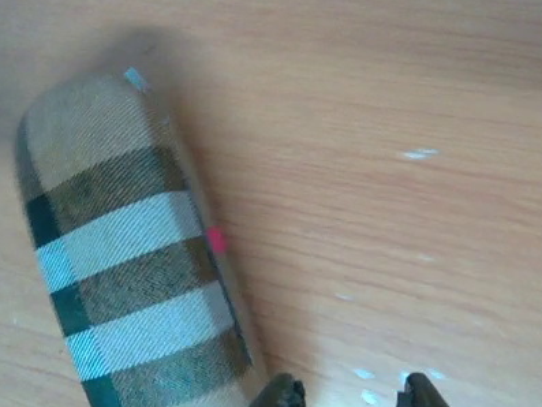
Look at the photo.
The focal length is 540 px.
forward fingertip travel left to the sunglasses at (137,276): 73 millimetres.
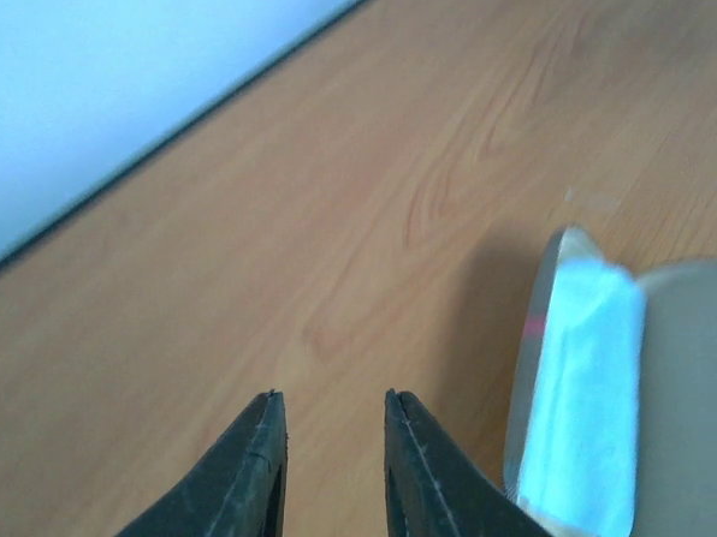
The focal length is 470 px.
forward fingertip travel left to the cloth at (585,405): 107 millimetres.
